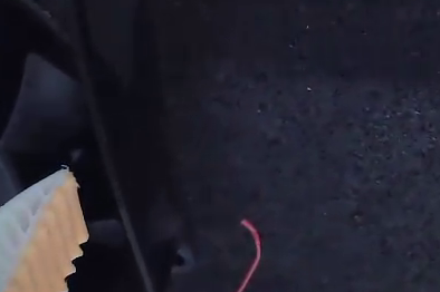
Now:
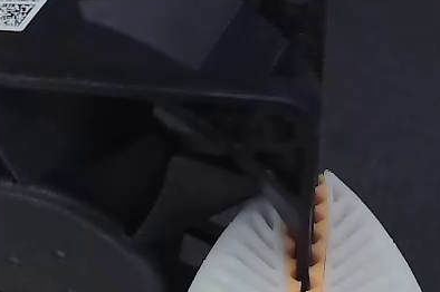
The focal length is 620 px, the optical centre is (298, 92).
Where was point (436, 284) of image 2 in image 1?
out of view
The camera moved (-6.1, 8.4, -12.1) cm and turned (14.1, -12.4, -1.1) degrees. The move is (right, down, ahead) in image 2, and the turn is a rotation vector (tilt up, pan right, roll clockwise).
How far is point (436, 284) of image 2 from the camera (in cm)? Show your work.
In image 1: out of view, so can't triangulate
Estimated depth ≈ 28.4 cm
